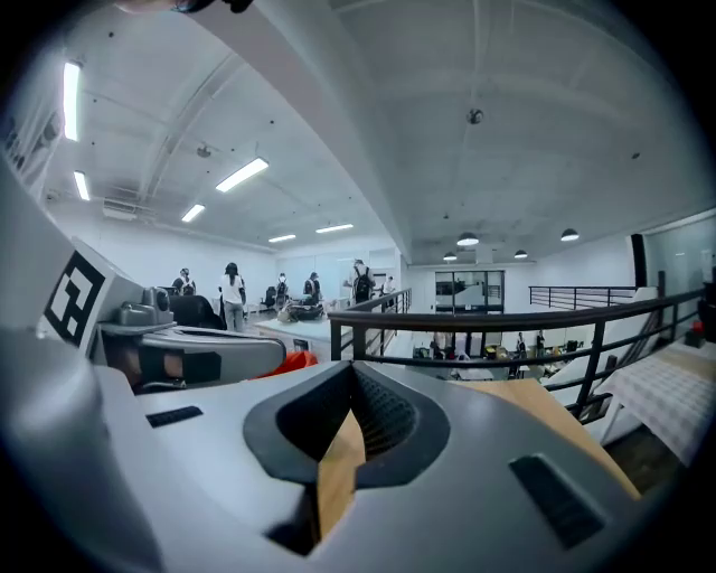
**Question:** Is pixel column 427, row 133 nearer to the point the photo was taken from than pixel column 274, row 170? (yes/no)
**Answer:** Yes.

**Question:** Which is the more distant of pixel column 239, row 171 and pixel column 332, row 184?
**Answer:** Pixel column 332, row 184.

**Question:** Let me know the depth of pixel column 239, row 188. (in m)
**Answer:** 3.39m.

